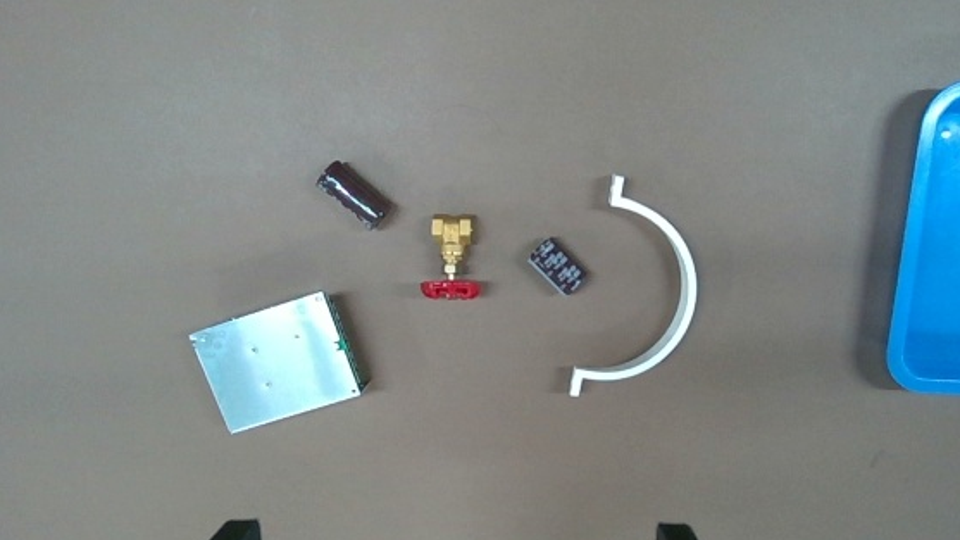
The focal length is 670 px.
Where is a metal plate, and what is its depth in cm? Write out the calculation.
Pixel: (278, 361)
Edges: (211, 384), (348, 340)
Span in pixels = sqrt((348 - 211)**2 + (384 - 340)**2) = 144 px
Actual span ~ 13.2 cm
Depth = focal length * actual span / span in pixels = 670 * 13.2 / 144 = 61.4 cm
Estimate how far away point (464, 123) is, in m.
0.584
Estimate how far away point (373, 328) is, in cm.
62.3
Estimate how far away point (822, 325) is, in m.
0.606
